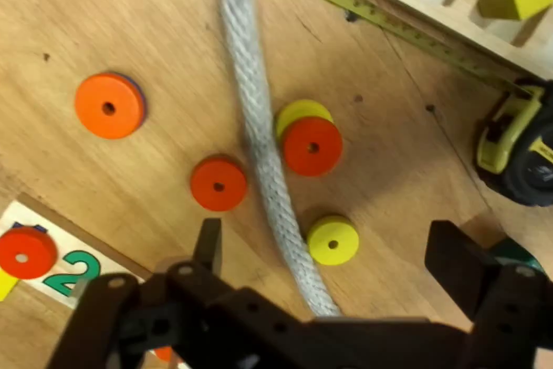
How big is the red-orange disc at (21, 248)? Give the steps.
Real span ≈ 3.6 cm
Edge pixels: (5, 232), (46, 273)
Span in pixels = sqrt((46 - 5)^2 + (273 - 232)^2) = 58 px
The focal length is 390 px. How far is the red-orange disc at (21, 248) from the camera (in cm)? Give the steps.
Distance = focal length * real span / span in pixels = 390 * 3.6 / 58 = 24.2 cm
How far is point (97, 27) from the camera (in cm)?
21.8
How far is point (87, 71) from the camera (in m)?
0.227
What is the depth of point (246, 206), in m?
0.266
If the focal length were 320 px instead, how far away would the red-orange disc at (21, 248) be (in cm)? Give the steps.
Distance = focal length * real span / span in pixels = 320 * 3.6 / 58 = 19.9 cm
